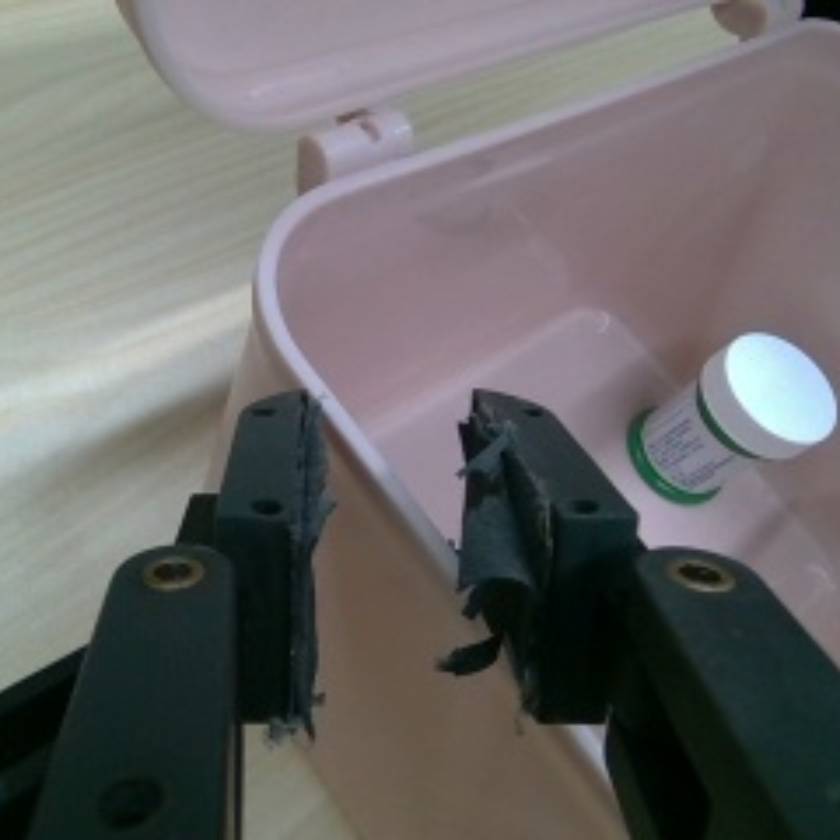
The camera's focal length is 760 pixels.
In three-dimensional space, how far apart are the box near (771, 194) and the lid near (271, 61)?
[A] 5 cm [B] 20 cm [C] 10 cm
B
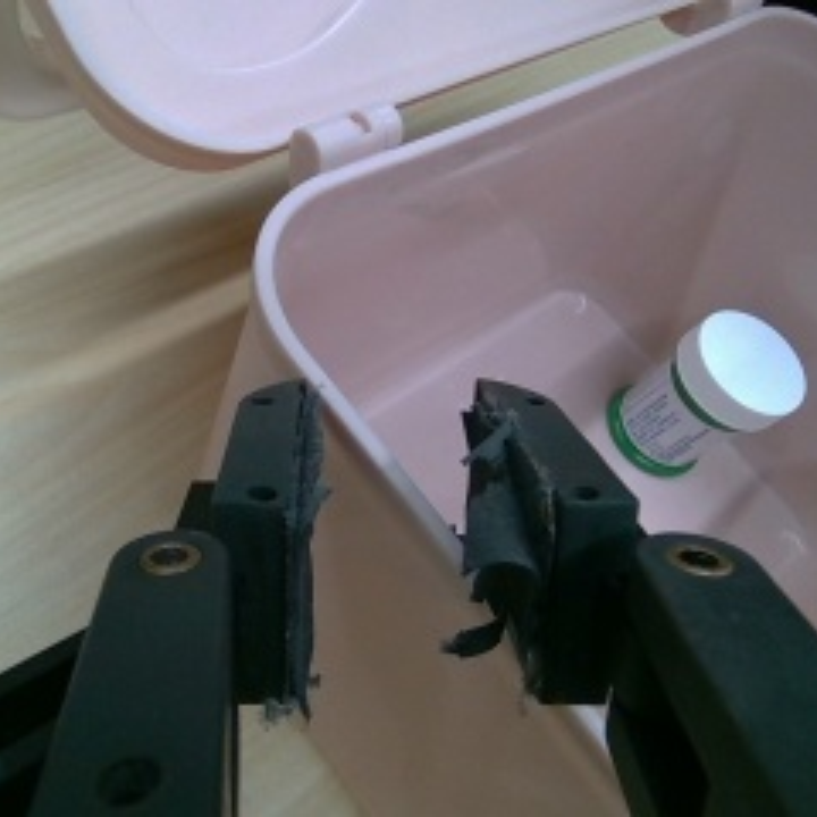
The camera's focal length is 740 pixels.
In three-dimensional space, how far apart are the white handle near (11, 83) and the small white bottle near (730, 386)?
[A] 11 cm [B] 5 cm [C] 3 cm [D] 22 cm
D
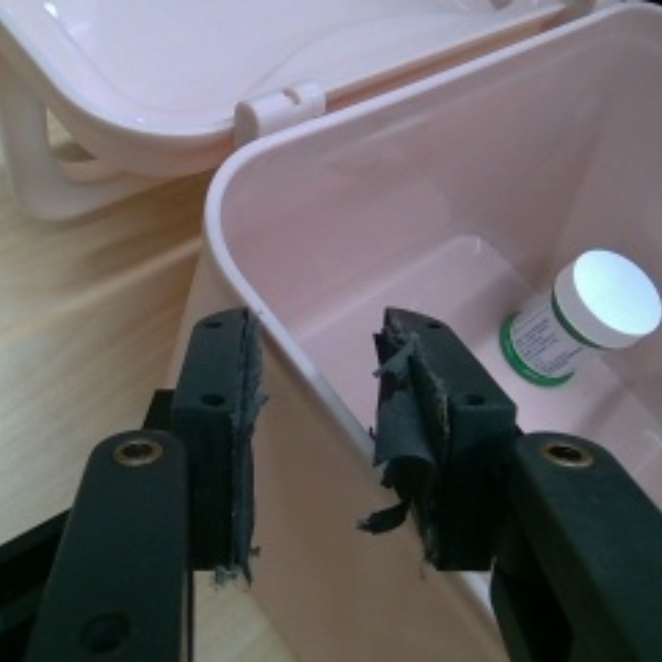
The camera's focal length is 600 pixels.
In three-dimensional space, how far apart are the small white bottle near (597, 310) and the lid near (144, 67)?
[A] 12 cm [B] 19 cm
B
